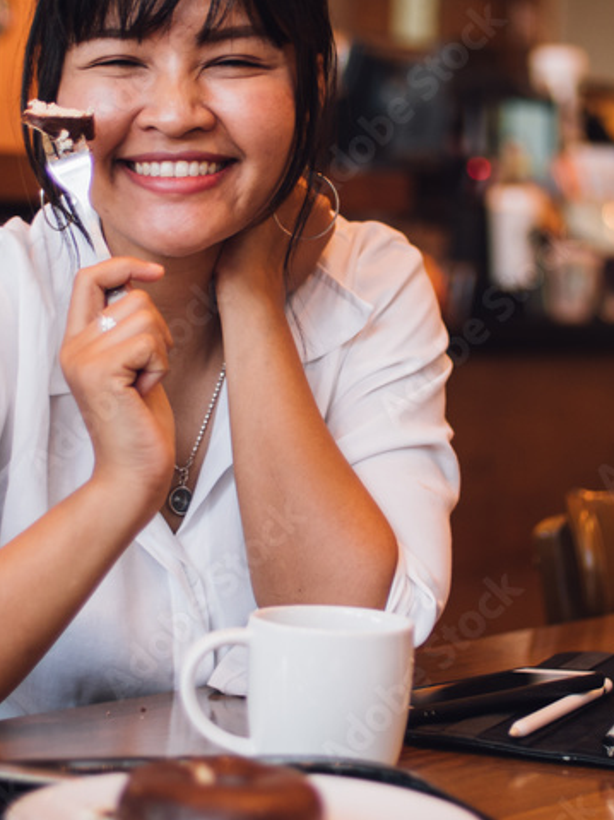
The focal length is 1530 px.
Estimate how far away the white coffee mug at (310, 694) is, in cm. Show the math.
Opposite edges: (177, 674), (411, 688)
Physical size ~ 13.1 cm
Size in pixels = sqrt((411 - 177)**2 + (688 - 674)**2) = 234 px
Distance from the camera = focal length * physical size / size in pixels = 1530 * 13.1 / 234 = 85.7 cm
